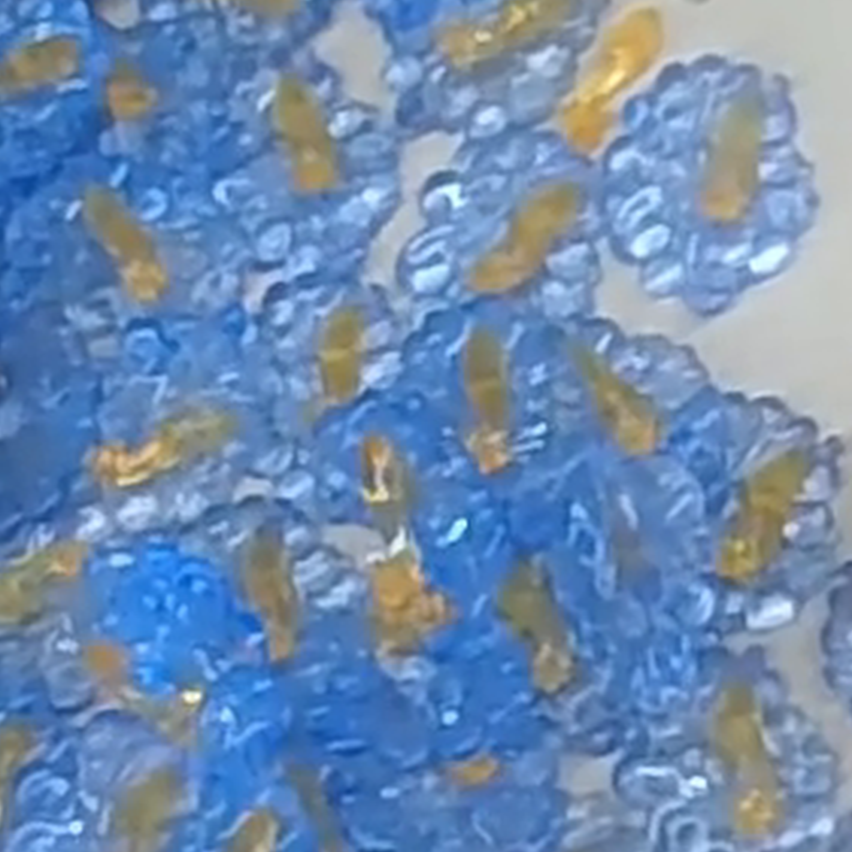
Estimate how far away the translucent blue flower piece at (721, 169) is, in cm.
28.1
